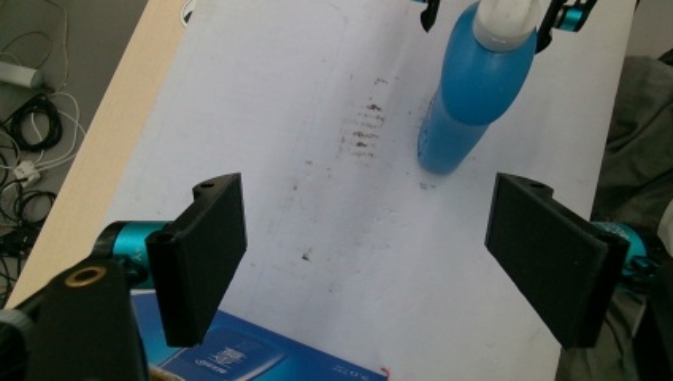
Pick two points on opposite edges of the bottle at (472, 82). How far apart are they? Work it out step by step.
Real span ≈ 4.6 cm
Edges: (442, 72), (514, 96)
Apparent span = √((514 − 442)² + (96 − 72)²) = 76 px
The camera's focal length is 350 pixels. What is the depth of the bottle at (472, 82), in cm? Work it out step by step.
Distance = focal length × real span ÷ apparent span = 350 × 4.6 ÷ 76 = 21.2 cm
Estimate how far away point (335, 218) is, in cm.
36.7
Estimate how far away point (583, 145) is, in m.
0.351
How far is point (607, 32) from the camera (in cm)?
37.1
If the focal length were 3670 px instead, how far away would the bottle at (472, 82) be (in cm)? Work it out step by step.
Distance = focal length × real span ÷ apparent span = 3670 × 4.6 ÷ 76 = 222.1 cm
